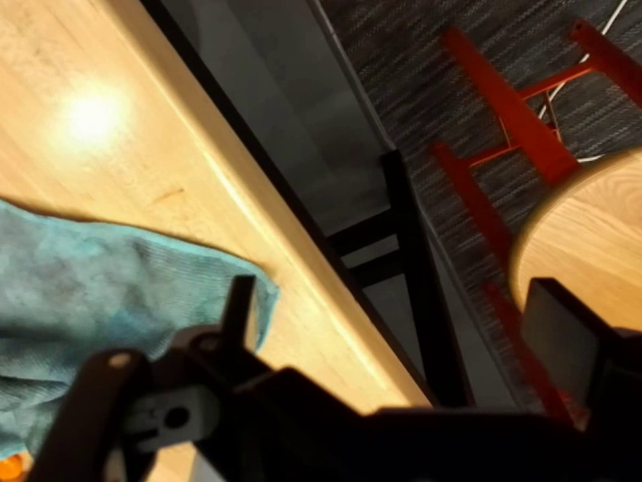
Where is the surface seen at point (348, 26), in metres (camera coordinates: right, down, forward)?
(0.063, -0.492, 1.128)

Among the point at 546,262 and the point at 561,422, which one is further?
the point at 546,262

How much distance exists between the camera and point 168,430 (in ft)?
0.363

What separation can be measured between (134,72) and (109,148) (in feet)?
0.132

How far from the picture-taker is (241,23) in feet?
3.698

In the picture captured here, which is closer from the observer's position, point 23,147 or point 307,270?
point 23,147

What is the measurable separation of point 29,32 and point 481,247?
1356 mm

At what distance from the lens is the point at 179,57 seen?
24.2 centimetres

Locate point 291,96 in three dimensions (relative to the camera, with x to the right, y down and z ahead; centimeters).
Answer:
(-7.5, -36.0, 122.1)

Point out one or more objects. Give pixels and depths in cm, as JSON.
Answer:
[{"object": "stool", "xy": [628, 235], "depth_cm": 64.5}, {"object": "towel", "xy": [27, 274], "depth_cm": 26.7}]

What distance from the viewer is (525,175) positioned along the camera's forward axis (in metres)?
1.289

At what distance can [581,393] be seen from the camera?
132 mm

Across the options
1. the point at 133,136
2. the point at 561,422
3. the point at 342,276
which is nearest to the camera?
the point at 561,422

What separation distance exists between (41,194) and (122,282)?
0.200ft

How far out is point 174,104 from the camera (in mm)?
222

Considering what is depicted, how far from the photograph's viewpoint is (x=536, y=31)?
1.118 m

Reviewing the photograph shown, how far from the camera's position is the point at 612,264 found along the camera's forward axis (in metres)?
0.671

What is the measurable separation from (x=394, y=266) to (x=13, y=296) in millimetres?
878
